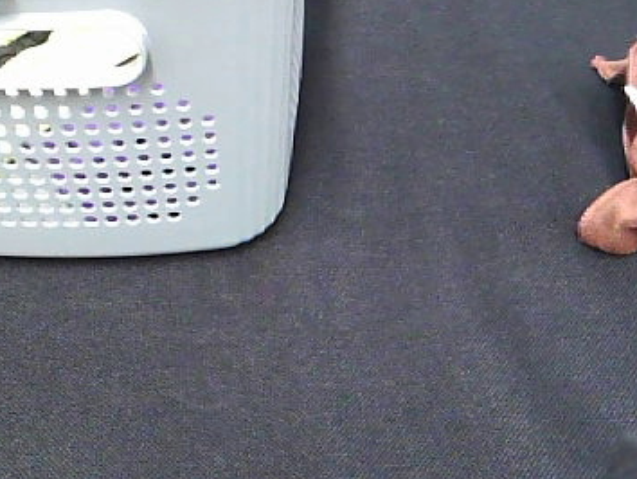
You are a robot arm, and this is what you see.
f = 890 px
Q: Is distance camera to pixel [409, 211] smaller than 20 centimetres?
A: No.
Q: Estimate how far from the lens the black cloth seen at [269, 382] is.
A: Depth: 40.0 centimetres.
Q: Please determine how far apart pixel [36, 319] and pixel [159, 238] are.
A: 7.1 centimetres or so.
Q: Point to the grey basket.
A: [72, 126]
